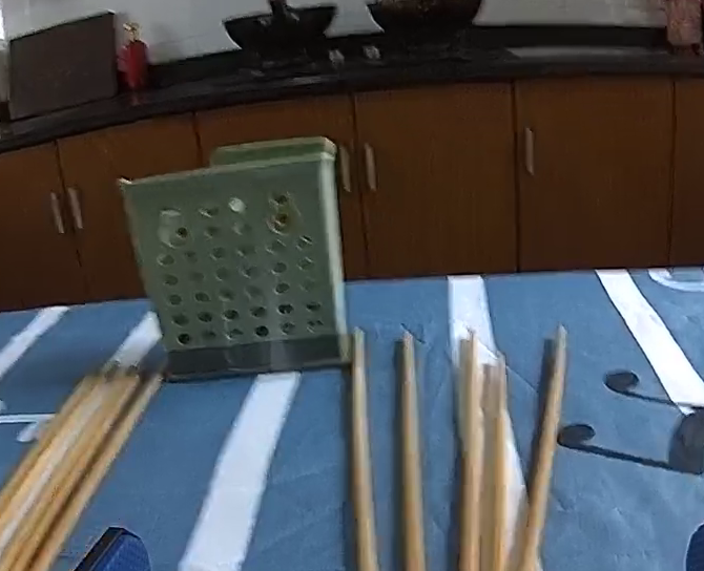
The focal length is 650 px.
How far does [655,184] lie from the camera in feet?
4.809

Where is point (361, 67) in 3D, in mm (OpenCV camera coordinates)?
(16, -513, 1470)

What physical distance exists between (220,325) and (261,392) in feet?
0.166

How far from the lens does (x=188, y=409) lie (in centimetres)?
38.9

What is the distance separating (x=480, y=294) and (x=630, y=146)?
1.141 m

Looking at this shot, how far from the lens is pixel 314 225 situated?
386 millimetres

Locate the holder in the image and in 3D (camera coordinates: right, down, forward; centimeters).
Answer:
(239, 275), at (-7.0, -0.7, 39.9)

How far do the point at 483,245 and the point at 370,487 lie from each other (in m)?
1.296

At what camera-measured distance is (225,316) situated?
1.352 feet

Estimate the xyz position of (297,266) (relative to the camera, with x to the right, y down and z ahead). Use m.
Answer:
(-0.033, -0.012, 0.397)

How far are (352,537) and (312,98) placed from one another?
1.286 metres

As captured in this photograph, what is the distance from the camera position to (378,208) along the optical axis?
1524mm

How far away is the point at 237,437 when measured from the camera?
357 mm

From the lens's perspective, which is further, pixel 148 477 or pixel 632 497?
pixel 148 477

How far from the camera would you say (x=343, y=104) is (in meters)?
1.437

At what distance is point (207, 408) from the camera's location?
1.277 feet

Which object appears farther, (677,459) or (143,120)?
(143,120)

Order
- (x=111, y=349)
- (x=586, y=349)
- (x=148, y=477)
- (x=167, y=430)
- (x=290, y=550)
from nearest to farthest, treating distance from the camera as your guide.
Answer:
(x=290, y=550) → (x=148, y=477) → (x=167, y=430) → (x=586, y=349) → (x=111, y=349)
